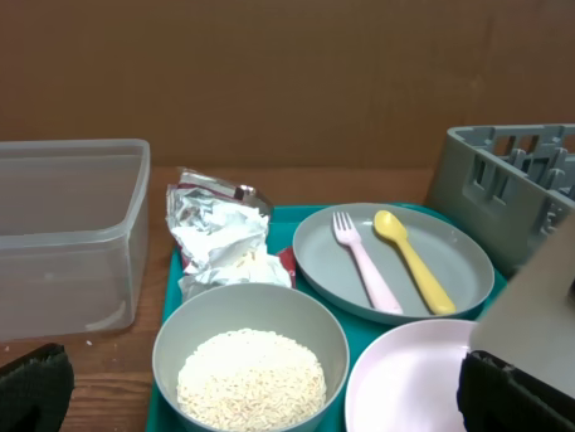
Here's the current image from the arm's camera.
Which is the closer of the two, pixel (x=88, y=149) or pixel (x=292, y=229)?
pixel (x=88, y=149)
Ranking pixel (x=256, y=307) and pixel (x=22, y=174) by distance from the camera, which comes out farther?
pixel (x=22, y=174)
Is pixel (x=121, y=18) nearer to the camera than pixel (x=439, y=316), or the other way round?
pixel (x=439, y=316)
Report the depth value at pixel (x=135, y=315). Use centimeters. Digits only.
32.3
